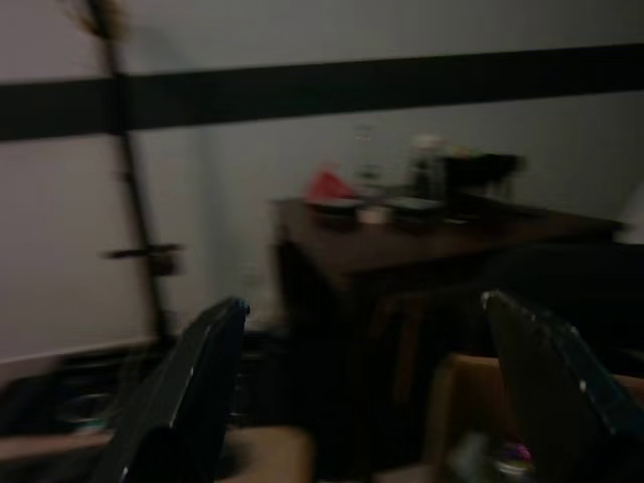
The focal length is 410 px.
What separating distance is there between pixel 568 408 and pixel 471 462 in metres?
0.657

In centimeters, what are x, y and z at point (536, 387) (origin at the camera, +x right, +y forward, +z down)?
(4.2, 8.3, 3.0)

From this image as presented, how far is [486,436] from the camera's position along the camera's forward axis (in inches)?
26.38

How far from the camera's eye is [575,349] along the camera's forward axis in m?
0.077

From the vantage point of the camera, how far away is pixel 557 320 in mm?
85

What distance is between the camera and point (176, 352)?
79 mm

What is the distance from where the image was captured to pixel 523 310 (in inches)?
3.62

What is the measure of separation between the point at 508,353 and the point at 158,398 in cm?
7.6

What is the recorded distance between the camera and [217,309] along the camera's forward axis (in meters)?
0.094

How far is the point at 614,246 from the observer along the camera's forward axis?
712 millimetres

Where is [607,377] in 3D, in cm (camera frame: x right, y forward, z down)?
(4.9, 7.1, 2.4)

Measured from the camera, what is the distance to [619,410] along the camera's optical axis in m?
0.066

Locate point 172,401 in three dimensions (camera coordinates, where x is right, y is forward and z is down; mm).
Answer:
(-26, 68, 27)

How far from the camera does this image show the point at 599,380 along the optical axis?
7.1 centimetres
